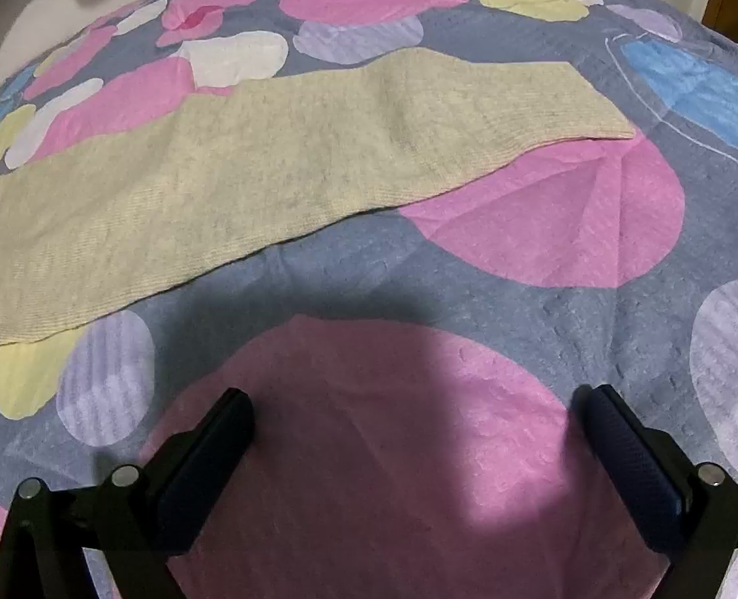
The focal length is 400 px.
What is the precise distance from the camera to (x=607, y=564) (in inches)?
2.71

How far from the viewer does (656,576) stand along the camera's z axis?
0.206ft

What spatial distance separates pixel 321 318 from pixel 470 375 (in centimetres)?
4.5

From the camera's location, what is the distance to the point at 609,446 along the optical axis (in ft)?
0.26

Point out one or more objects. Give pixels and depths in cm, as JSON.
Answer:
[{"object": "flowered bedspread", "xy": [551, 274], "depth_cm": 11.3}]

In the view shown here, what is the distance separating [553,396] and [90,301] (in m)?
0.17

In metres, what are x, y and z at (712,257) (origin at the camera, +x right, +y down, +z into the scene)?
(0.125, -0.014, 0.107)

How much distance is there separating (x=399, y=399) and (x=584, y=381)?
0.163 feet

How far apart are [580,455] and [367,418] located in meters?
0.06

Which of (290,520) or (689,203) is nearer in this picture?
(290,520)

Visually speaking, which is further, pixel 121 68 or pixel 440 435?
pixel 121 68

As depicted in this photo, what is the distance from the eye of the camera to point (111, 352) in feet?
0.39

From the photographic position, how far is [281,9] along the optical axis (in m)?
0.26

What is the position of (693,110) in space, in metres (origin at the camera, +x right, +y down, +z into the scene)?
(0.179, -0.106, 0.151)

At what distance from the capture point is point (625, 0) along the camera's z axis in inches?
9.62

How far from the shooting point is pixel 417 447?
0.09 meters

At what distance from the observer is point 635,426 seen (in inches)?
2.84

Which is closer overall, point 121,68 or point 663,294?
point 663,294
